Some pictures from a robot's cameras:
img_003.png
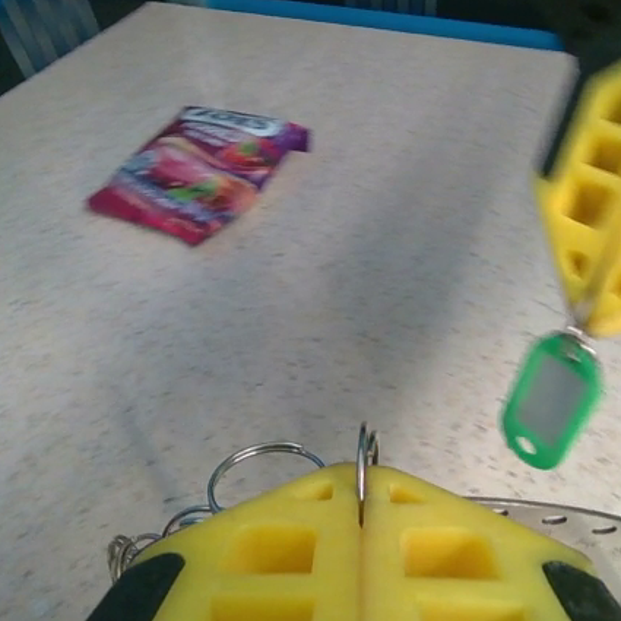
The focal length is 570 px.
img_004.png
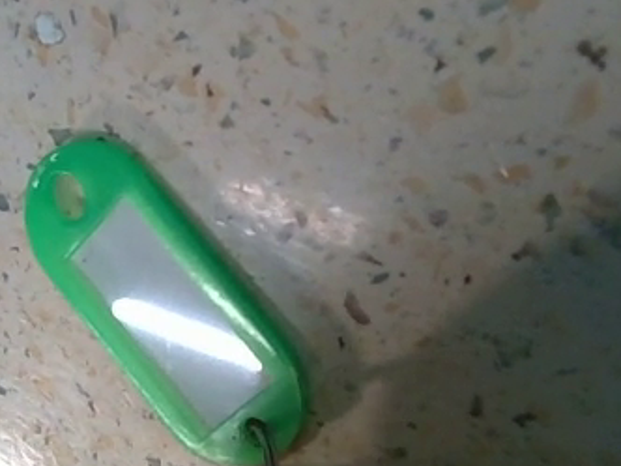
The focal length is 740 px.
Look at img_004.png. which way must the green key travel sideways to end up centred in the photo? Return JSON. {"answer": "right"}
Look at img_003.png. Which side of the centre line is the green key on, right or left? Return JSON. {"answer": "right"}
